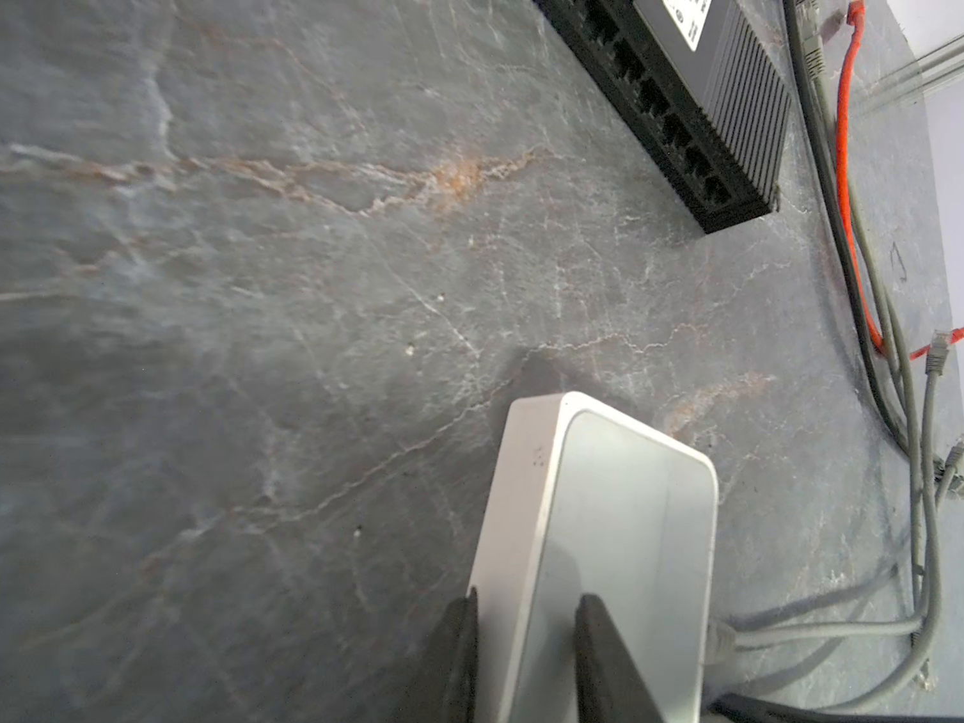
distance, fingertips to the black switch seen at (x=693, y=100) (cm): 16
